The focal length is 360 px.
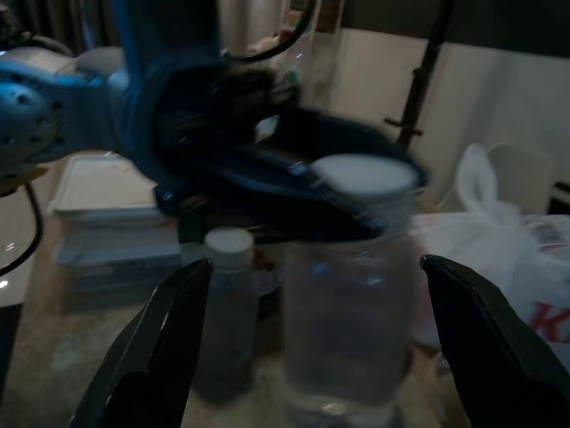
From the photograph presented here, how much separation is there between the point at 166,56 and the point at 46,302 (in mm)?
345

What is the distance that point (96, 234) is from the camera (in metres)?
0.351

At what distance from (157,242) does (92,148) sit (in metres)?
0.191

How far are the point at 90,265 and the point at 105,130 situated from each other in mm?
221

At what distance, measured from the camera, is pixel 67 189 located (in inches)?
15.44

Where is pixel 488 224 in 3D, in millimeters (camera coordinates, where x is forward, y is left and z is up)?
(402, -226, -17)

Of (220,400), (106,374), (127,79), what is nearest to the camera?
(106,374)

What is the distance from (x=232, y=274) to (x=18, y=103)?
0.167 m

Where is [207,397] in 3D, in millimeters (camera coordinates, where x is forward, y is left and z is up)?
(301, 65, -157)

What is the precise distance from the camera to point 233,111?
6.34 inches

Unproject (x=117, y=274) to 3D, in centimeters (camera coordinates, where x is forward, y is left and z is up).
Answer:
(39.4, 18.3, -7.1)

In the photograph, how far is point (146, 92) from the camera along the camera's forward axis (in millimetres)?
144

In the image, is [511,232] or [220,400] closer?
[220,400]

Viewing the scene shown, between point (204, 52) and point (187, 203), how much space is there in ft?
0.215

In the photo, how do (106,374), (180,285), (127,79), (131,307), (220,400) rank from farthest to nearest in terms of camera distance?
(131,307), (220,400), (127,79), (180,285), (106,374)

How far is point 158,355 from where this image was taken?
6.9cm

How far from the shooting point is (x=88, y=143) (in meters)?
0.190

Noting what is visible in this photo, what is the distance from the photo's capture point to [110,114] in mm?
171

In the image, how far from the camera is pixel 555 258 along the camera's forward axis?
34.7 cm

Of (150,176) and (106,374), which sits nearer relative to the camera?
(106,374)

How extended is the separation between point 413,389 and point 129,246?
0.298 meters

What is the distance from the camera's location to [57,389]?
292 mm

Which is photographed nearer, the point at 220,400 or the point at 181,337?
the point at 181,337
